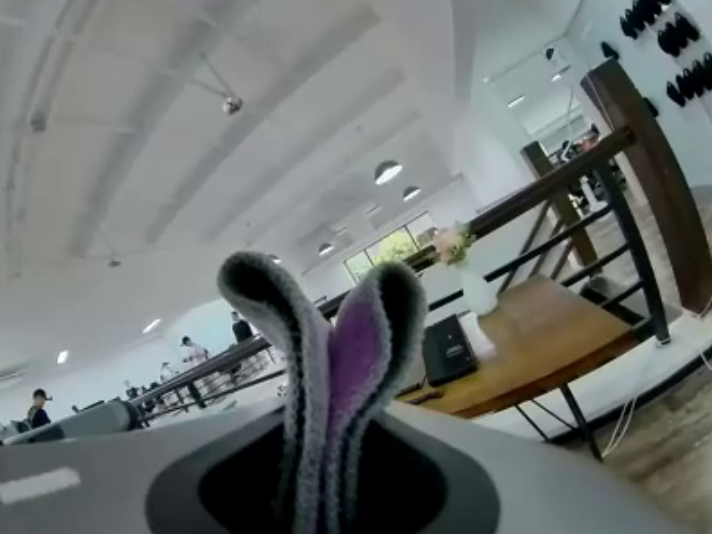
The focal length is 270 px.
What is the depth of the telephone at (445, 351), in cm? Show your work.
True size ≈ 15.1 cm
Opposite edges: (424, 361), (467, 341)
Size in the image = sqrt((467 - 424)^2 + (361 - 341)^2) = 47 px
Distance from the camera = focal length * true size / size in the image = 270 * 15.1 / 47 = 86.7 cm
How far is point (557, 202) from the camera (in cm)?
216.5
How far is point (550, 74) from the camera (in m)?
3.004
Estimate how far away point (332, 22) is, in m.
3.095
